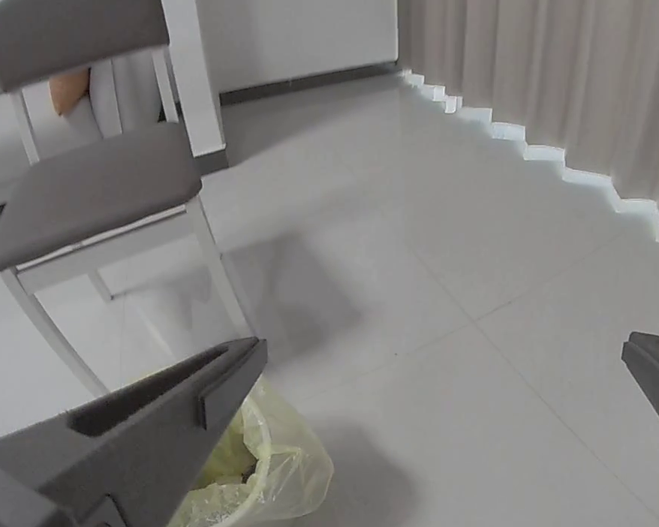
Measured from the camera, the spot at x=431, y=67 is one thousand eight hundred twelve millimetres away.
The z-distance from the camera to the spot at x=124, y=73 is one thousand one hundred seventy-nine millimetres.
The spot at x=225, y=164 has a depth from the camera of one thousand five hundred fifty-one millimetres.
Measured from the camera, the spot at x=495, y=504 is five hundred ninety-seven millimetres away.
